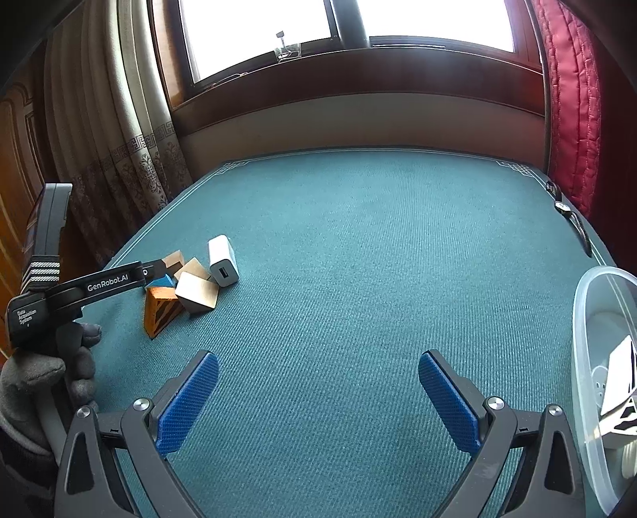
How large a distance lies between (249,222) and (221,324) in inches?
6.09

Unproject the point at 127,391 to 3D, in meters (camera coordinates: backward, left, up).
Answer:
(-0.148, 0.169, -0.097)

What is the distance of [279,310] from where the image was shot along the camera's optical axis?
189 millimetres

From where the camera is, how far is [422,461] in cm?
9.6

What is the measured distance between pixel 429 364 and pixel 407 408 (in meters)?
0.04

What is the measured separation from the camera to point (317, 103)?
0.46 metres

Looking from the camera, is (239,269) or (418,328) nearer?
(418,328)

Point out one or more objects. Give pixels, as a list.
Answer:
- grey glove [52, 371]
- wristwatch [565, 209]
- red curtain [573, 100]
- clear plastic bowl [585, 359]
- dark wooden sill [358, 68]

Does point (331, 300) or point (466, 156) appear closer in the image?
point (331, 300)

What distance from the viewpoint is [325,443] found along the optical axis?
0.12m

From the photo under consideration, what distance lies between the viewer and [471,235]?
0.698 feet

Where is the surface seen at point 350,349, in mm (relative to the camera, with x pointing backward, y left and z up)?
(-155, -20, -45)

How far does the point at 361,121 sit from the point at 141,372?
0.59m

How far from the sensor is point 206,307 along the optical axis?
19.8cm

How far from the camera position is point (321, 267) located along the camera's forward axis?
215 millimetres

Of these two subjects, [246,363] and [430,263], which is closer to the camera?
[246,363]

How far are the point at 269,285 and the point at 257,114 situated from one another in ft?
1.79

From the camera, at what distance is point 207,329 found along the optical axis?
0.19m
